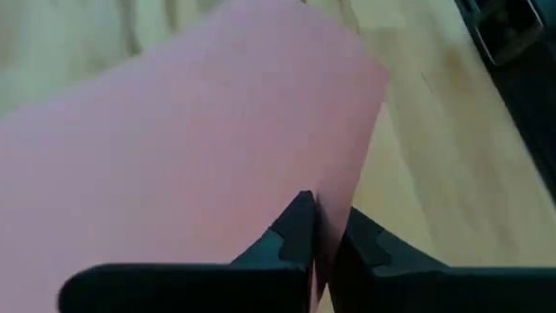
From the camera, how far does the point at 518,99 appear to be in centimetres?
25.9

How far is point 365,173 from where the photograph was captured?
0.728 ft

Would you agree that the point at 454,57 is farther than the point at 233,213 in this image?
Yes

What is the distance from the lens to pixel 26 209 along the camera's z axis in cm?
19.0

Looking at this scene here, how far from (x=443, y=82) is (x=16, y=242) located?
1.069ft

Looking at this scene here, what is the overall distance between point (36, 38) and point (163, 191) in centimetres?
15.8

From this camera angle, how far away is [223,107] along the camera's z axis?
227 mm

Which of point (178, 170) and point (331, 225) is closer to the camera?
point (331, 225)

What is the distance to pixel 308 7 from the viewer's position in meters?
0.268

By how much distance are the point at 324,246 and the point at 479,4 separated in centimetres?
32.6

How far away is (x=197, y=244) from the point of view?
0.193 meters

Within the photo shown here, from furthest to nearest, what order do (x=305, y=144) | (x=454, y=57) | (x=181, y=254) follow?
(x=454, y=57) → (x=305, y=144) → (x=181, y=254)

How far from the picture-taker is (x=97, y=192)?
0.198m

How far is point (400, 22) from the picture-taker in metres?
0.273

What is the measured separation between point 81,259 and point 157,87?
0.407ft

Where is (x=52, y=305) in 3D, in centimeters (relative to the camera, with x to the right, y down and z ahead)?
(-12.9, 8.5, 17.5)

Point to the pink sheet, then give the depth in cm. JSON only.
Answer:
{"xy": [324, 217], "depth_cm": 8.4}

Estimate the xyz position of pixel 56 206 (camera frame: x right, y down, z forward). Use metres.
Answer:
(-0.140, 0.031, 0.193)
